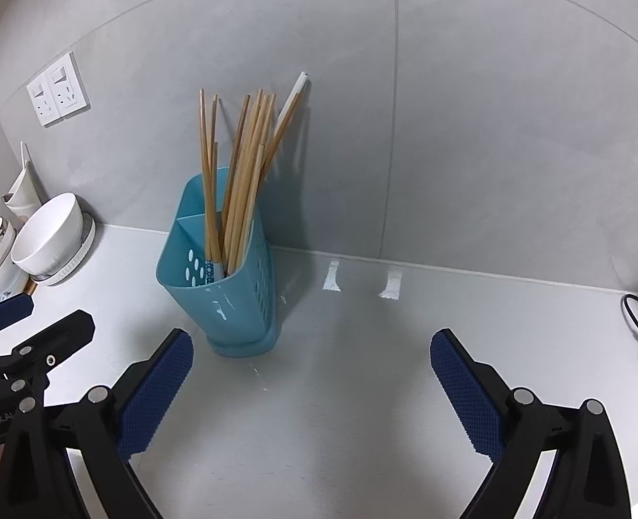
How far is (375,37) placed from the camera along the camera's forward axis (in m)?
0.184

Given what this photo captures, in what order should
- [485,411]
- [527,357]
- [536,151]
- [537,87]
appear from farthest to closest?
[527,357] > [536,151] > [537,87] > [485,411]

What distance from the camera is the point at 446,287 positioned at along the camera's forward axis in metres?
0.347

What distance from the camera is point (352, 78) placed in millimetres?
217

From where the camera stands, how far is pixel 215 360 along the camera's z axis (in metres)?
0.308

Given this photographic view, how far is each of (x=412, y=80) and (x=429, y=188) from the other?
4.45 inches

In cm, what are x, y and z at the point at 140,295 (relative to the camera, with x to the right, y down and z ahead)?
(-25.6, 5.3, 37.1)

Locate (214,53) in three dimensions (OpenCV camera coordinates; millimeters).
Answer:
(-96, -191, 215)

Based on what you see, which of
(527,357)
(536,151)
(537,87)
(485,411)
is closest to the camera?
(485,411)

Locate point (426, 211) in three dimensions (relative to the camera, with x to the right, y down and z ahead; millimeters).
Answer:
(116, -51, 305)

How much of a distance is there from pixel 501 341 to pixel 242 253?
0.301m

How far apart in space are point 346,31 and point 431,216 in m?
0.207

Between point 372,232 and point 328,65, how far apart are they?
195 mm

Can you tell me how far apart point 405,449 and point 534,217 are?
0.278 m

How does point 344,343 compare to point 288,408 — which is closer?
point 288,408

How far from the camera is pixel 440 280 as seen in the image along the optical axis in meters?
0.355

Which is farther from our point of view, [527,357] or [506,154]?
[527,357]

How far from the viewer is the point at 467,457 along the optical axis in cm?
21.7

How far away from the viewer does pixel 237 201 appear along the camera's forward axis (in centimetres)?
25.0

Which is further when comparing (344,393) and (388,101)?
(344,393)

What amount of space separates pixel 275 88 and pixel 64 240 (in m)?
0.442

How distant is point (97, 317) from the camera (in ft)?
1.121

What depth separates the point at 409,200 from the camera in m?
0.300
